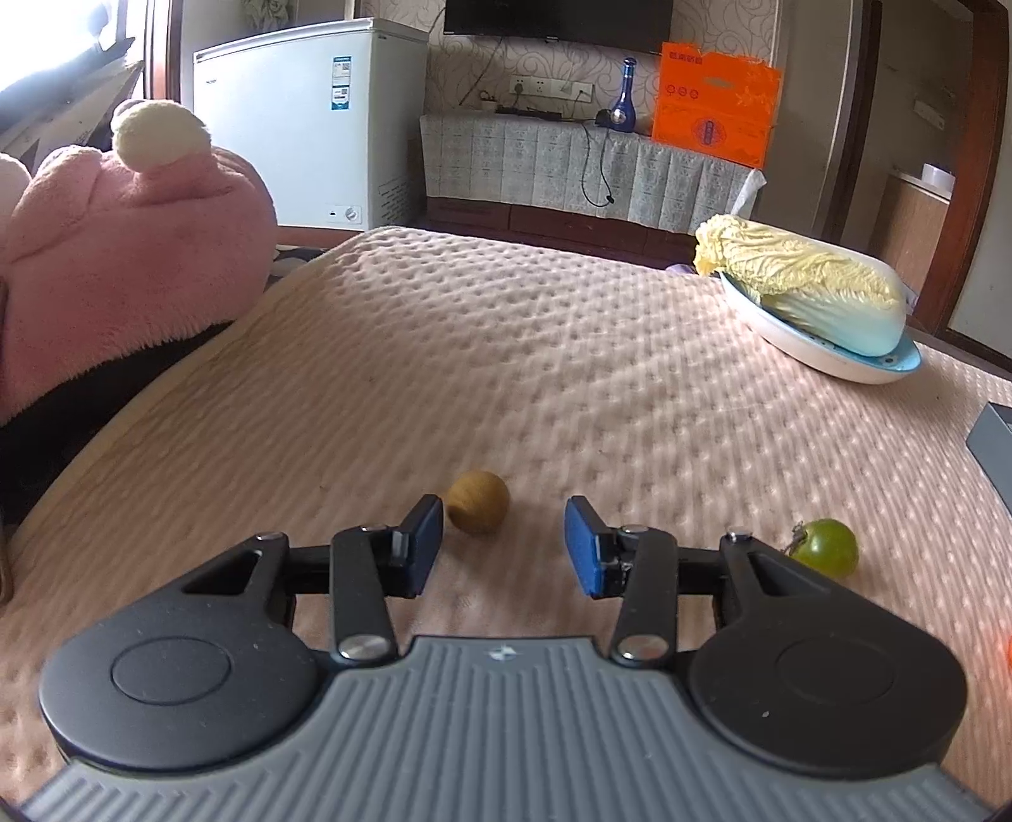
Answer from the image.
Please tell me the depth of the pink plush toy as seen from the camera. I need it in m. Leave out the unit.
0.176
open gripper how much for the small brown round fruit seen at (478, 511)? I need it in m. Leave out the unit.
0.024
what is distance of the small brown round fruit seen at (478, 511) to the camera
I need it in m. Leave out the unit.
0.167
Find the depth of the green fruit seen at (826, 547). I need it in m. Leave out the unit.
0.150
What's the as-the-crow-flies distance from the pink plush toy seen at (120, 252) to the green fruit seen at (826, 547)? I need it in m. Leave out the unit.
0.355
